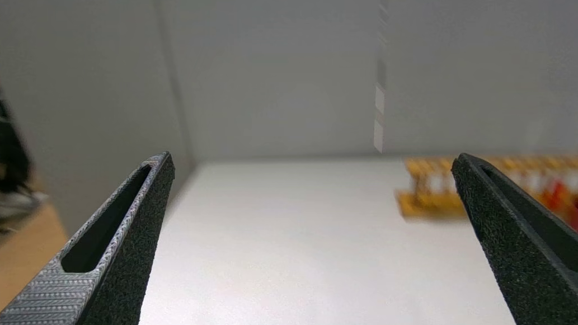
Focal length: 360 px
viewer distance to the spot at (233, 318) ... 42.6 centimeters
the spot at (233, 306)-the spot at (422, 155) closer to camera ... The spot at (233, 306)
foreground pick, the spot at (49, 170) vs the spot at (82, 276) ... The spot at (82, 276)
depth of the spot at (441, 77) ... 67.1 centimeters
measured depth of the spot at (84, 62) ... 77.4 centimeters
